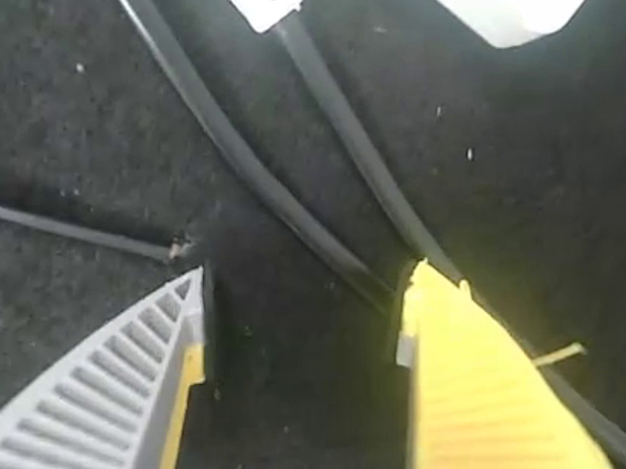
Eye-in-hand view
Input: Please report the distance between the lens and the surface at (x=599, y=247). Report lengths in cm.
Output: About 12.9 cm.
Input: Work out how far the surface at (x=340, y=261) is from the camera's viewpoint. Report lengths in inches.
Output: About 4.8 in.
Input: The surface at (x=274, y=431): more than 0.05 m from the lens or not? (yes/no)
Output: Yes.
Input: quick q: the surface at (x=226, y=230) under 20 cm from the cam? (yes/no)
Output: Yes.
